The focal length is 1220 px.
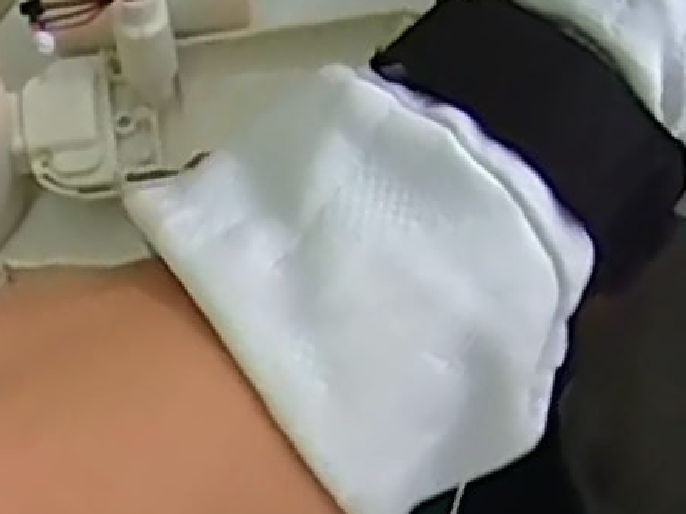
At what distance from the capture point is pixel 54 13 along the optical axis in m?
0.292

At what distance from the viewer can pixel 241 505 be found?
19.6cm

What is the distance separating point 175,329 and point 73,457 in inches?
1.10

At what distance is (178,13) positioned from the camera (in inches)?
12.60

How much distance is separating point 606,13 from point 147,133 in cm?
14.6

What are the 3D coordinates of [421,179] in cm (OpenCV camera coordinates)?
(1.3, -1.3, 20.5)

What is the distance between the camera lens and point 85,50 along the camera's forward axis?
0.323 metres

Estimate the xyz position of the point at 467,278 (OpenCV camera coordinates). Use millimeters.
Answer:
(20, 3, 203)

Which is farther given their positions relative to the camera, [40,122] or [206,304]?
[40,122]

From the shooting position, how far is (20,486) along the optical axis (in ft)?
0.570

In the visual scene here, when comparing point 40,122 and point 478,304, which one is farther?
point 40,122

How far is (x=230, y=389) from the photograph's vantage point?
0.635ft

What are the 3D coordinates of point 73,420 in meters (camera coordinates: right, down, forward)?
(-0.040, 0.024, 0.180)

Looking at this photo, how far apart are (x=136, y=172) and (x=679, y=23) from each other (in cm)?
15.3

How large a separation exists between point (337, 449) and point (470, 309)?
0.105ft

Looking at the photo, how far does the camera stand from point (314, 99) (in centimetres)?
22.2

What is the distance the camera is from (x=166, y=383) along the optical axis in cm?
18.9

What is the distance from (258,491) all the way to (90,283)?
4.5 cm

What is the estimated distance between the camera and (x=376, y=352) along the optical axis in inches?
7.81
